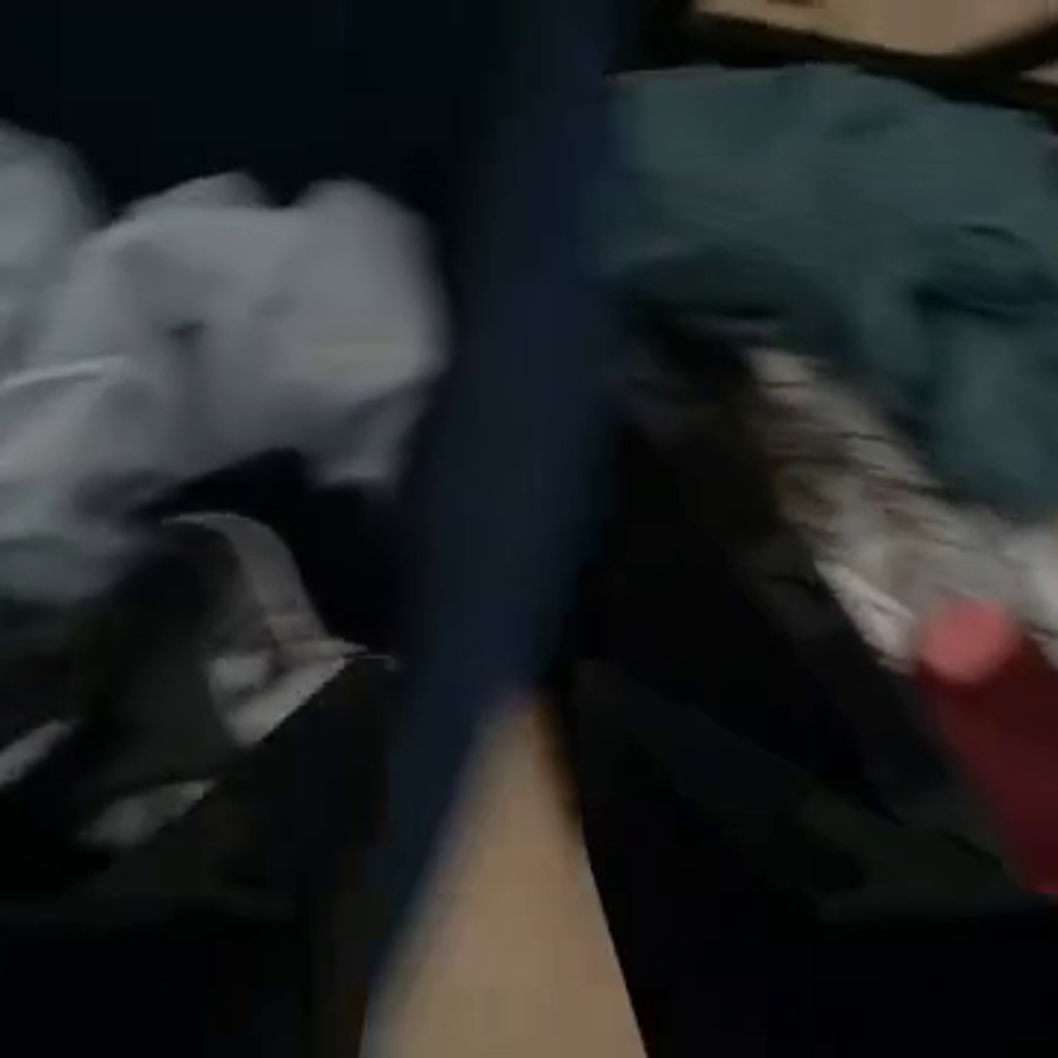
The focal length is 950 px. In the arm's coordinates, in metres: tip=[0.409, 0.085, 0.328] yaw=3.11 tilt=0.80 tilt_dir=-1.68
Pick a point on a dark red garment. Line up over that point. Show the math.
Dark red garment: pixel (1000, 700)
Spot straight below the gripper: (416, 826)
Gap right in the picture ≈ 0.269 m
Gap up in the picture ≈ 0.085 m
Picture right, in the arm's axes = (cos(yaw), sin(yaw)) = (cos(3.11), sin(3.11)) = (-1.000, 0.032)
Picture up, in the arm's axes = (-sin(yaw), cos(yaw)) = (-0.032, -1.000)
Move = gap right · picture right + gap up · picture up = 0.269 · (-1.000, 0.032) + 0.085 · (-0.032, -1.000) = (-0.272, -0.076) m
Goal = tip + move = (0.409, 0.085) + (-0.272, -0.076) = (0.137, 0.009) m
Length of the move = √((-0.272)² + (-0.076)²) = 0.282 m
Already lined up (within 0.02 m)? 0.282 ≥ 0.02, so no
